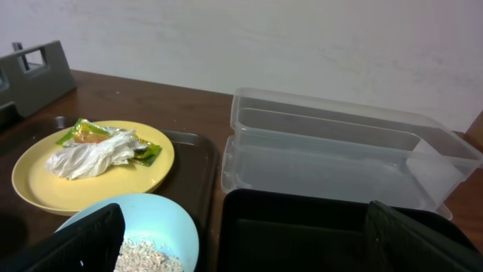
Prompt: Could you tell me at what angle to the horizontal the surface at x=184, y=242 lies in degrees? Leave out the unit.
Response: 73

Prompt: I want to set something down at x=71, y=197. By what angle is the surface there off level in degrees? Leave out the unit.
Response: 2

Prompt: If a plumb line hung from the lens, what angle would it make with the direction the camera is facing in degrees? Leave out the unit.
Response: 58

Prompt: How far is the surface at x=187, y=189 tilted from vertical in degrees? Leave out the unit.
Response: 89

